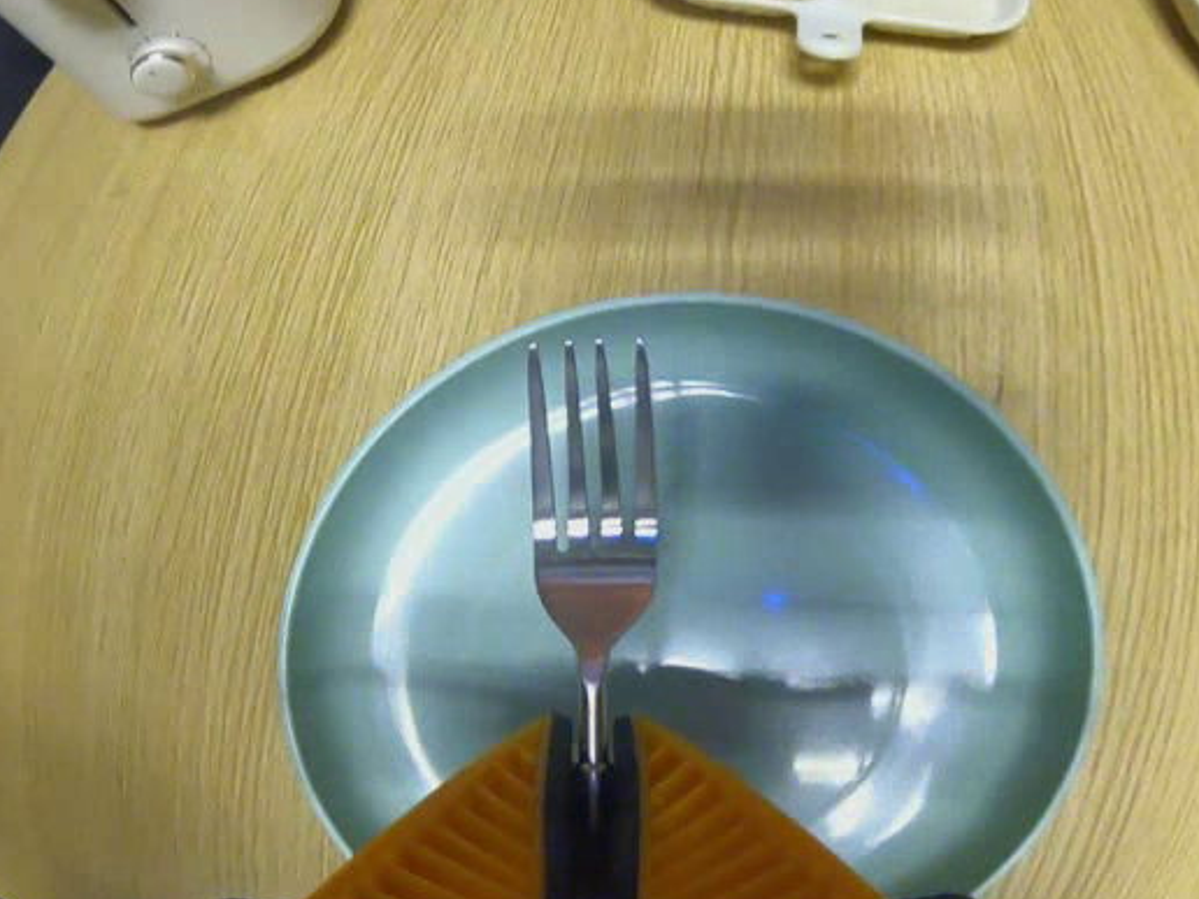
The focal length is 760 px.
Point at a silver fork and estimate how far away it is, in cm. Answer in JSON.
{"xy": [602, 537], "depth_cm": 16.4}
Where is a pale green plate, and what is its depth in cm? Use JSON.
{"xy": [860, 649], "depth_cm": 18.6}
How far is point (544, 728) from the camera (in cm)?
13.6
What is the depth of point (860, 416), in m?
0.197
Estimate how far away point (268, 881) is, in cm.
20.3
